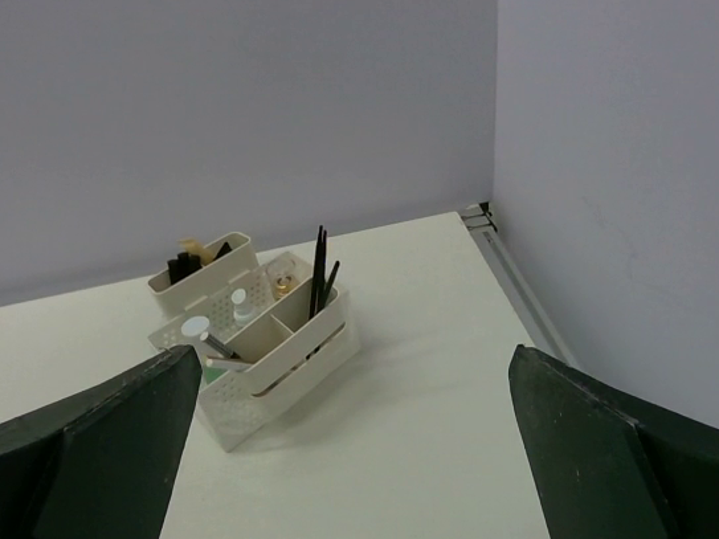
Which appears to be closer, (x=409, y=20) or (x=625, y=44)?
(x=625, y=44)

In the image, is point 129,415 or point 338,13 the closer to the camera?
point 129,415

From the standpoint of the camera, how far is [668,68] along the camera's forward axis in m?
0.407

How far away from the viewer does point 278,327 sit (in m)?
0.509

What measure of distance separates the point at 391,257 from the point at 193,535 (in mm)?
445

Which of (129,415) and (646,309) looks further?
(646,309)

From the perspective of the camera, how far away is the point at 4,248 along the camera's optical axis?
0.784 meters

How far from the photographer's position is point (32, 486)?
0.073 meters

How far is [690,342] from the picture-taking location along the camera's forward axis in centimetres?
43.9

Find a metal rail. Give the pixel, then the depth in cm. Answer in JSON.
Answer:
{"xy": [514, 285], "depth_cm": 72.5}

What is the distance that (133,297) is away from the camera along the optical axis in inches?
30.70

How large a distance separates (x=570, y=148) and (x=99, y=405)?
1.912 feet

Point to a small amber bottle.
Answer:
(282, 285)

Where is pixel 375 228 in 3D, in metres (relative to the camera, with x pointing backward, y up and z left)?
(-0.867, 0.067, -0.026)

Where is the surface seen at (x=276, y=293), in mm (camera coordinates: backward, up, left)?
(-600, -28, 96)

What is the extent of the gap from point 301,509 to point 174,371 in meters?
0.413

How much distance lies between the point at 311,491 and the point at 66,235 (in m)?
0.562

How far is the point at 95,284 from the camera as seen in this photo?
85.0 centimetres

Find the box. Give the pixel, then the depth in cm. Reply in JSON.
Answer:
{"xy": [287, 367], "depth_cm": 49.4}

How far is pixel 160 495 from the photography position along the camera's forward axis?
0.119m
